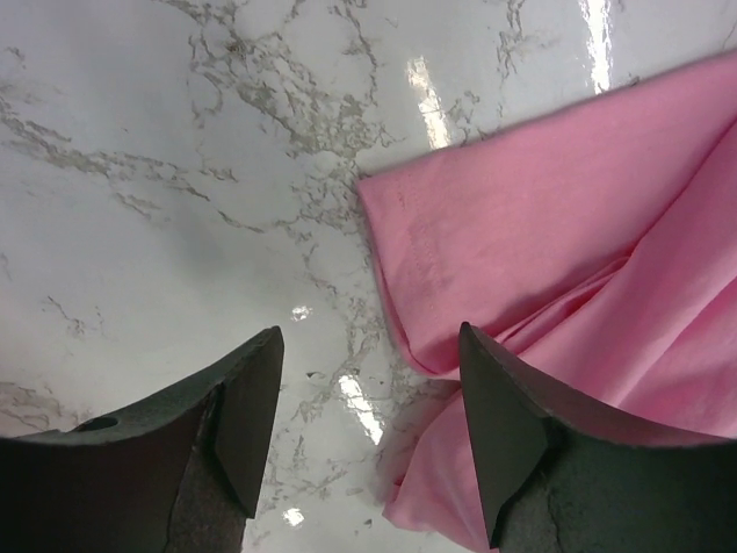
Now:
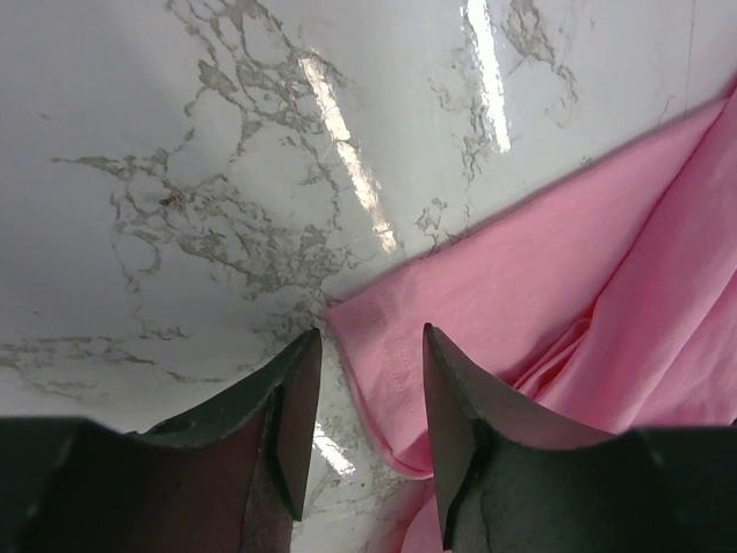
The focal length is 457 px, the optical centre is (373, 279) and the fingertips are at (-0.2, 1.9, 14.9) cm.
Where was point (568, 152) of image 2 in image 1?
[612, 65]
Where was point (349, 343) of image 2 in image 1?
[377, 223]
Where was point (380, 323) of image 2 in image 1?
[407, 208]
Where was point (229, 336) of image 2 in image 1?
[271, 188]
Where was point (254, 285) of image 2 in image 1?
[296, 143]
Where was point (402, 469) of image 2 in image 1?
[418, 368]
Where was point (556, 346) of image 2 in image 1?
[590, 279]
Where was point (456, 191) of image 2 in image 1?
[490, 86]
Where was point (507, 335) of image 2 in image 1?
[537, 253]
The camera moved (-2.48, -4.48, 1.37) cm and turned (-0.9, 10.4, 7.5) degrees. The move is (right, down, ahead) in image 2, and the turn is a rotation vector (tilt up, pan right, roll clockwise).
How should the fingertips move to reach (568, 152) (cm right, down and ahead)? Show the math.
Match in image 1: (612, 65)
Lens distortion: small
Without the rotation = (612, 65) rotated by (0.9, -10.4, -7.5) degrees = (488, 49)
Disparity in y = 49 - 152 = -103 px
Pixels from centre = 49 - 279 = -230 px
Depth = (focal length × move down - pixels from centre × move ahead) / disparity = (457 × (-4.48) - (-230) × 1.37) / (-103) = (-2047.36 - (-315.1)) / (-103) = -1732.26 / (-103) = 16.8 cm
Right of the camera = (x - centre x) × depth / focal length = (568 - 373) × 16.8 / 457 = 7.2 cm
Down from the camera = (y - centre y) × depth / focal length = (152 - 279) × 16.8 / 457 = -4.7 cm
Offset = (right, down, depth) - fingertips = (7.2, -4.7, 16.8) - (-0.2, 1.9, 14.9) = (7.4, -6.6, 1.9) cm
Between the fingers? no
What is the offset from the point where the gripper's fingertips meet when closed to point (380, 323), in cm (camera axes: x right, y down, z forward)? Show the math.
Match in image 1: (407, 208)
Lens distortion: small
Without the rotation = (407, 208) rotated by (0.9, -10.4, -7.5) degrees = (314, 202)
Disparity in y = 202 - 323 = -121 px
Pixels from centre = 202 - 279 = -77 px
Depth = (focal length × move down - pixels from centre × move ahead) / disparity = (457 × (-4.48) - (-77) × 1.37) / (-121) = (-2047.36 - (-105.49)) / (-121) = -1941.87 / (-121) = 16.0 cm
Right of the camera = (x - centre x) × depth / focal length = (380 - 373) × 16.0 / 457 = 0.2 cm
Down from the camera = (y - centre y) × depth / focal length = (323 - 279) × 16.0 / 457 = 1.5 cm
Offset = (right, down, depth) - fingertips = (0.2, 1.5, 16.0) - (-0.2, 1.9, 14.9) = (0.4, -0.4, 1.1) cm
Between the fingers? maybe
